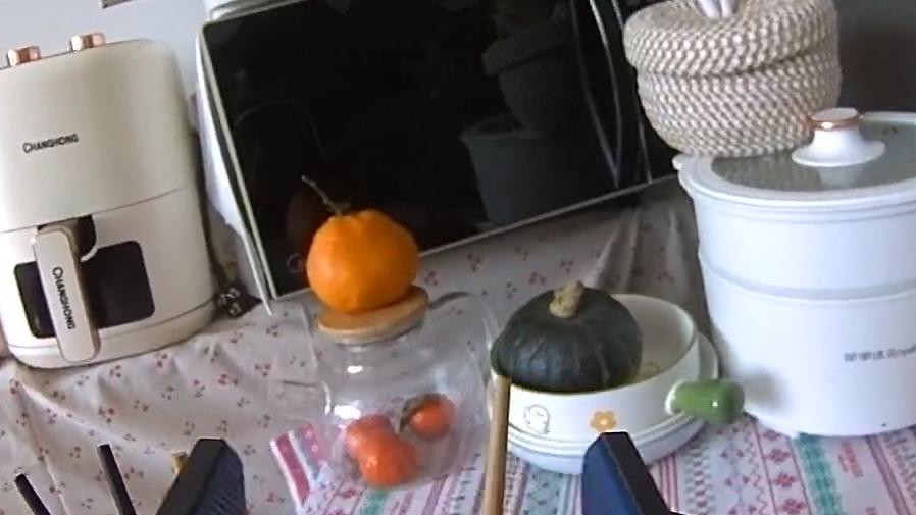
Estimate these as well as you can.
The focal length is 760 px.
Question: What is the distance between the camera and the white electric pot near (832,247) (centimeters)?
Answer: Approx. 40.6cm.

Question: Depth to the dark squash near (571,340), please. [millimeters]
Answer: Approx. 503mm.

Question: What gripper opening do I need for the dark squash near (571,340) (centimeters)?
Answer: Approx. 10.2cm.

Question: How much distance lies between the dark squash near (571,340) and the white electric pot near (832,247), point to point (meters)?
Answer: Approx. 0.186m.

